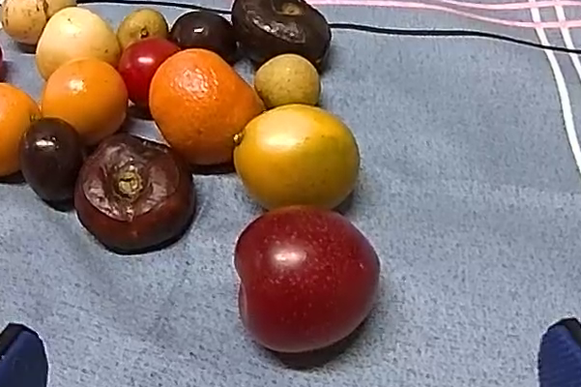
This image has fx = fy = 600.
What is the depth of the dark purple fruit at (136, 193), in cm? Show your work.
Real span: about 3.9 cm
Edge pixels: (94, 236), (175, 154)
Span in the image = sqrt((175 - 94)^2 + (236 - 154)^2) = 115 px
Distance = focal length * real span / span in the image = 600 * 3.9 / 115 = 20.3 cm
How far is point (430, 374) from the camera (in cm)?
16.1
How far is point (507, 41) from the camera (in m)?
0.27
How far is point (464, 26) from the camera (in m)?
0.28
